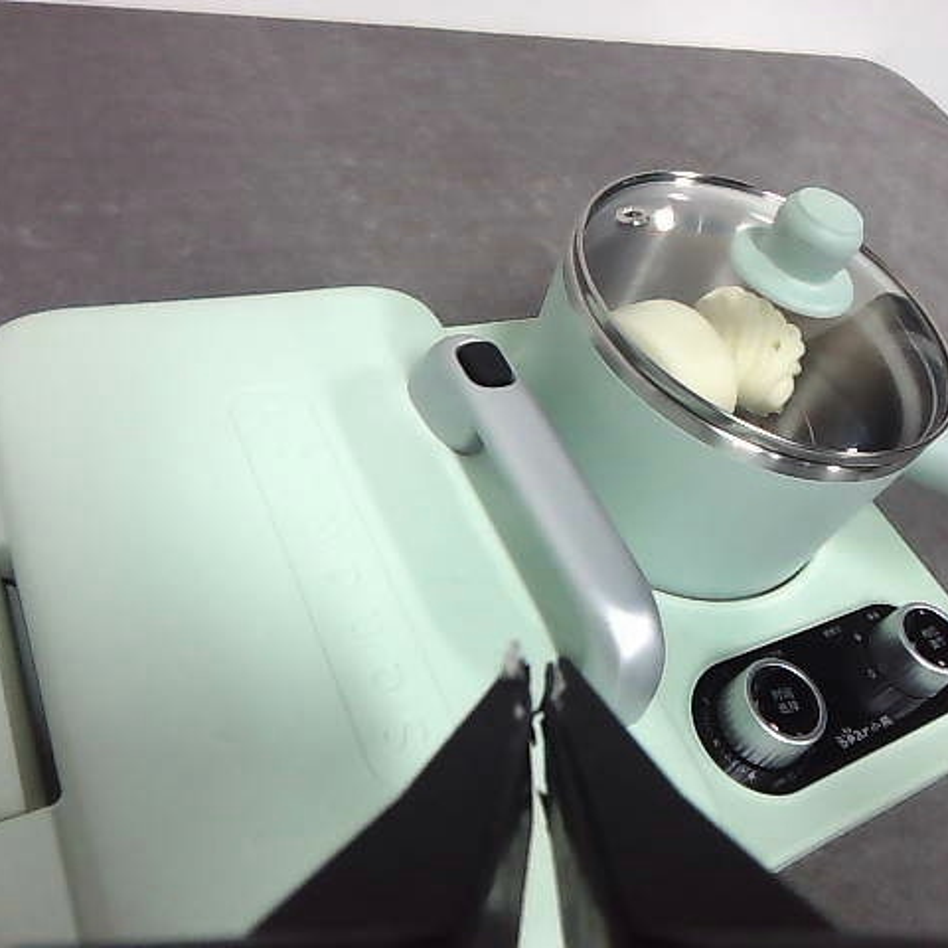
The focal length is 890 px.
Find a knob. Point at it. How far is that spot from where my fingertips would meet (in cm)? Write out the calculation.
Where the fingertips would meet: at (547, 690), depth ≈ 12.3 cm
Knob: at (773, 715), depth ≈ 31.2 cm
Ahead = object depth − fingertip depth = 31.2 − 12.3 = 18.9 cm
Right of the fingertips ≈ 8.0 cm
Down from the fingertips ≈ 5.4 cm
Straight-line distance = √(ahead² + right² + down²) = √(18.9² + 8.0² + 5.4²) = 21.2 cm
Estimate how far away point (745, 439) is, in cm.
29.4
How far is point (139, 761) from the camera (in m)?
0.228
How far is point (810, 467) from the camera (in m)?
0.299
